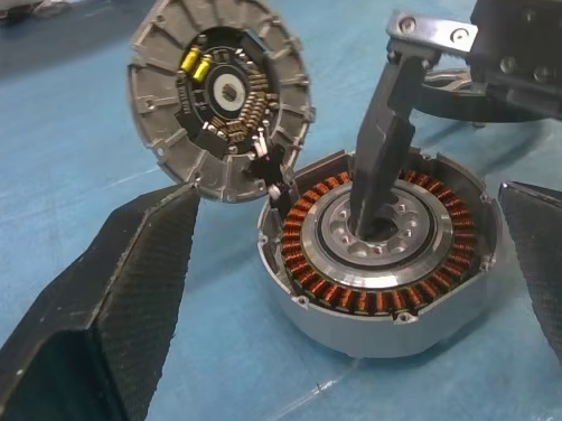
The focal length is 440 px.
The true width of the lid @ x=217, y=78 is 86 mm.
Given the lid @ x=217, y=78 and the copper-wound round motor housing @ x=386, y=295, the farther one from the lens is the lid.
